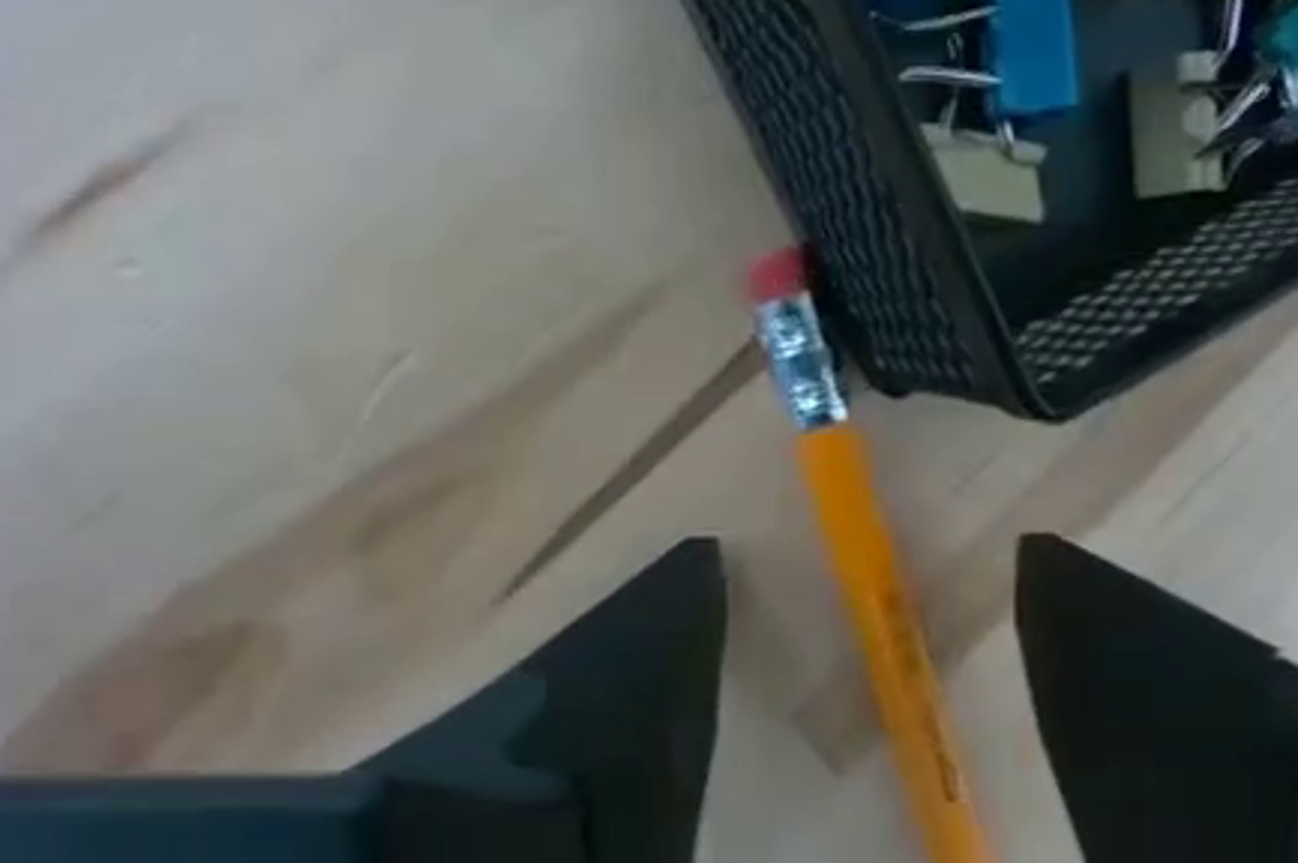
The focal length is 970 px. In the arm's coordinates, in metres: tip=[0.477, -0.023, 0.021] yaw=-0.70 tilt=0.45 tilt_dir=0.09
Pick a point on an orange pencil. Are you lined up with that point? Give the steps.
Orange pencil: at (837, 471)
Spot straight below the gripper: (860, 571)
Error right in the picture ≈ -0.003 m
Error up in the picture ≈ 0.012 m
Picture right, in the arm's axes = (cos(yaw), sin(yaw)) = (cos(-0.70), sin(-0.70)) = (0.765, -0.644)
Picture up, in the arm's axes = (-sin(yaw), cos(yaw)) = (0.644, 0.765)
Move = error right × picture right + error up × picture up = -0.003 × (0.765, -0.644) + 0.012 × (0.644, 0.765) = (0.005, 0.011) m
Target = tip + move = (0.477, -0.023) + (0.005, 0.011) = (0.482, -0.012) m
Distance to move = √(0.005² + 0.011²) = 0.012 m
Lined up (within 0.02 m)? 0.012 < 0.02, so yes
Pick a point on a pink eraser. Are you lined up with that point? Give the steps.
Pink eraser: at (777, 277)
Spot straight below the gripper: (860, 571)
Error right in the picture ≈ -0.010 m
Error up in the picture ≈ 0.033 m
Picture right, in the arm's axes = (cos(yaw), sin(yaw)) = (cos(-0.70), sin(-0.70)) = (0.765, -0.644)
Picture up, in the arm's axes = (-sin(yaw), cos(yaw)) = (0.644, 0.765)
Move = error right × picture right + error up × picture up = -0.010 × (0.765, -0.644) + 0.033 × (0.644, 0.765) = (0.014, 0.032) m
Target = tip + move = (0.477, -0.023) + (0.014, 0.032) = (0.491, 0.009) m
Distance to move = √(0.014² + 0.032²) = 0.035 m
Lined up (within 0.02 m)? 0.035 ≥ 0.02, so no
